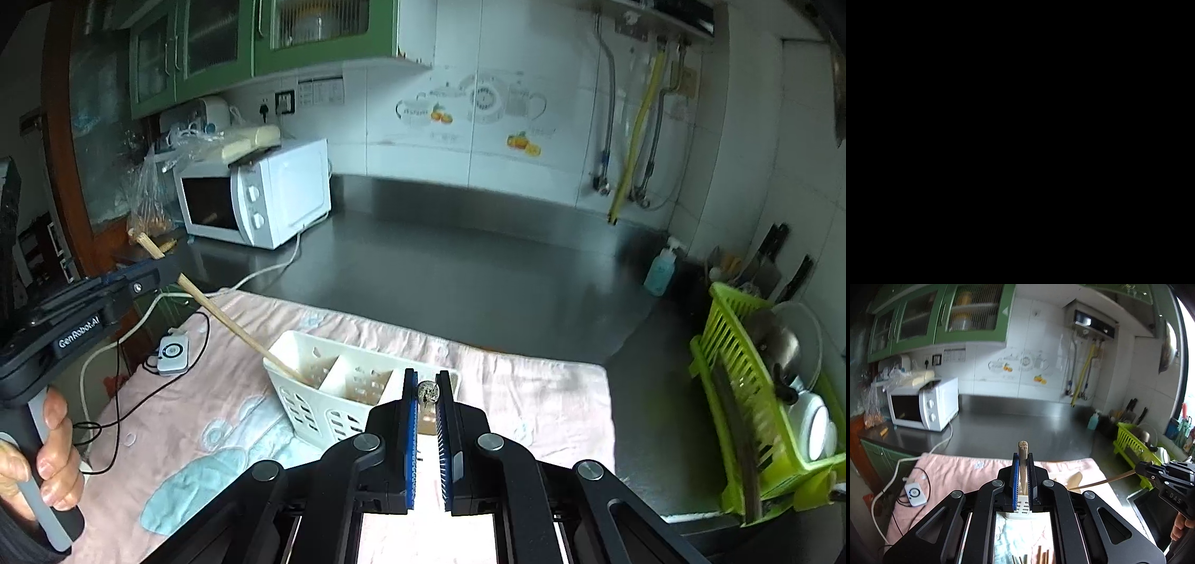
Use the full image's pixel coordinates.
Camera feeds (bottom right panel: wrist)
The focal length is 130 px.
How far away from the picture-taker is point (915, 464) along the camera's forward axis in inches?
15.22

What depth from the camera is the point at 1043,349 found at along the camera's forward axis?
0.836 metres

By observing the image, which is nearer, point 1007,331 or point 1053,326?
point 1007,331

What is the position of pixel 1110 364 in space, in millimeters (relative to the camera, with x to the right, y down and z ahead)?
(676, -466, 807)

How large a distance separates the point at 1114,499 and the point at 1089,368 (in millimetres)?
922

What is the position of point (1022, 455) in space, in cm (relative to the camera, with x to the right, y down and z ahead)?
(-0.1, 2.9, 11.5)

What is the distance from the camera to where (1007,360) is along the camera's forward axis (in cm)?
84.6

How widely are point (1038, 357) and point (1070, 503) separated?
951 millimetres

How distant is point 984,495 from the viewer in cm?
6.6

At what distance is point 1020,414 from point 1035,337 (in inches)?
23.23

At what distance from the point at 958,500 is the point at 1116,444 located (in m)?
0.860

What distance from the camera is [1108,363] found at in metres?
0.820

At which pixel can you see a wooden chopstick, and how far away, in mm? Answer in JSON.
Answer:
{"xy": [1023, 456], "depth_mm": 115}

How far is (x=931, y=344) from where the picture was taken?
0.456m

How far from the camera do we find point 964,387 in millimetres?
885

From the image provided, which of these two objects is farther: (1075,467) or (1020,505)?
(1075,467)

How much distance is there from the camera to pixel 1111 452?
701 mm

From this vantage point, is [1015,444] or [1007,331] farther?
[1015,444]
